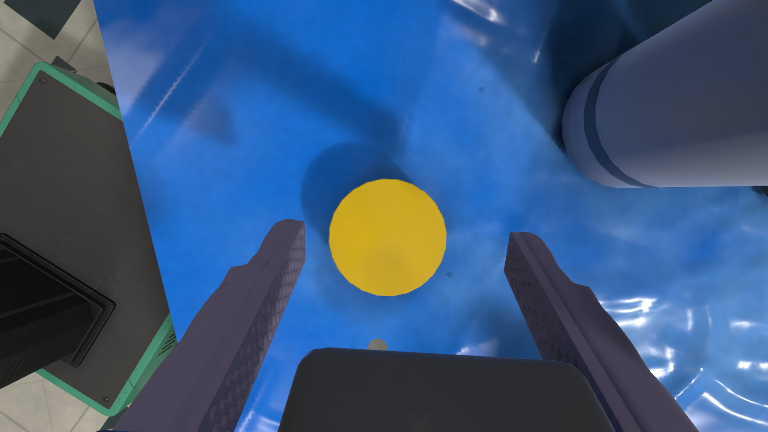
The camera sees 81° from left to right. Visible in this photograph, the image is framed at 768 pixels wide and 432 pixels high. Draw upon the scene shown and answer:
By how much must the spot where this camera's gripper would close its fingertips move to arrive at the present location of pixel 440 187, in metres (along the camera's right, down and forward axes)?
(0.022, -0.026, 0.071)

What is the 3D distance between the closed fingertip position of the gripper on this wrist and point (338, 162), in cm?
8.8

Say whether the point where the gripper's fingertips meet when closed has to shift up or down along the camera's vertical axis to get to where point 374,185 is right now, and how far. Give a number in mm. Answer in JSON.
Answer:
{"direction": "up", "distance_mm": 26}

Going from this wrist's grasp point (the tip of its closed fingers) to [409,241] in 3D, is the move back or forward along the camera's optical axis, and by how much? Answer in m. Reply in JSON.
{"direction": "forward", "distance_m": 0.044}

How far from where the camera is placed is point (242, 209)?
9.49 inches

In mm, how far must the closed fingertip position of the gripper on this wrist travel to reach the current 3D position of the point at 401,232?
44

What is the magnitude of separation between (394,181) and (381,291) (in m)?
0.05

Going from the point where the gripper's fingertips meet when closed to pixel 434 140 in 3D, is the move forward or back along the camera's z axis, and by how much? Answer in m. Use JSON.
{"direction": "forward", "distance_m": 0.069}

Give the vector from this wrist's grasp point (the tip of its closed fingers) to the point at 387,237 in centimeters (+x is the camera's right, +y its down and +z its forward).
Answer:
(-0.6, -0.1, 4.4)

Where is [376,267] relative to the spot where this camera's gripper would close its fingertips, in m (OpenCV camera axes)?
(-0.012, 0.013, 0.045)

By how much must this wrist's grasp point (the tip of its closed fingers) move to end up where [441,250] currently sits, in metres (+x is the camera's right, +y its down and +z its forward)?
(0.019, 0.005, 0.044)

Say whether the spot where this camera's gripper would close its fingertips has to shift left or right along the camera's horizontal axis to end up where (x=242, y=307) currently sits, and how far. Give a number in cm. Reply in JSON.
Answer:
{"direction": "left", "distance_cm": 4.3}

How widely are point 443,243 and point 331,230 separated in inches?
2.10

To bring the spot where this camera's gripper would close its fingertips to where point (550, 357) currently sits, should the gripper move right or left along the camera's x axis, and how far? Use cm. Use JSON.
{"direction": "right", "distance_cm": 3.6}

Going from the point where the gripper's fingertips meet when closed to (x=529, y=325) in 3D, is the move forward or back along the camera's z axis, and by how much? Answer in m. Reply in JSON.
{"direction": "back", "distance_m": 0.034}

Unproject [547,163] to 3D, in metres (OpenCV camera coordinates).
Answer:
(0.086, -0.028, 0.237)

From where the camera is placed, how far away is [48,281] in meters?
0.68

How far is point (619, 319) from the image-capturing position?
0.791 ft

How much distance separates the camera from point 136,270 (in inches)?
27.96

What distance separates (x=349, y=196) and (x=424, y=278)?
0.05m
